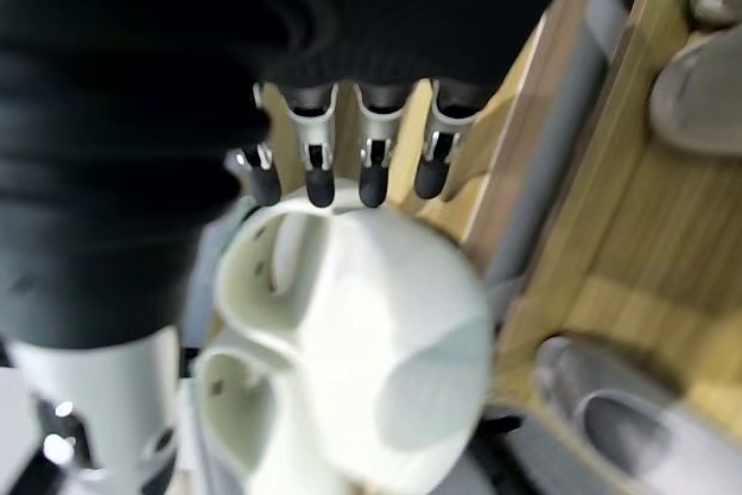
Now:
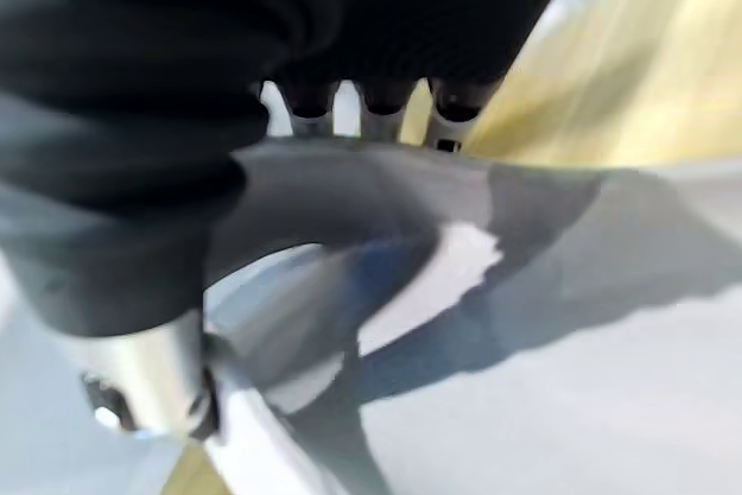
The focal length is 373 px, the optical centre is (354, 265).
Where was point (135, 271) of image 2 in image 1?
on the gripper
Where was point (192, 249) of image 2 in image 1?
on the gripper
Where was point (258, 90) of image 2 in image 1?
on the gripper
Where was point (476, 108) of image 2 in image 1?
on the gripper
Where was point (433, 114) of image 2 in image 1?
on the gripper
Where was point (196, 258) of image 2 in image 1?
on the gripper
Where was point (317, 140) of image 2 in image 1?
moved
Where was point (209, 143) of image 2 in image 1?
on the gripper
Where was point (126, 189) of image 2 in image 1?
on the gripper
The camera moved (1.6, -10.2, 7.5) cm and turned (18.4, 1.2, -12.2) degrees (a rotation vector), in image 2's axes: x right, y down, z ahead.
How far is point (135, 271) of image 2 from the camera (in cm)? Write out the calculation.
Same point in image 1: it moves with the camera, so can't triangulate
Estimated depth ≈ 5.5 cm
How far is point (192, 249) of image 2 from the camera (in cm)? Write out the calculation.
Same point in image 1: it moves with the camera, so can't triangulate
Estimated depth ≈ 6.0 cm
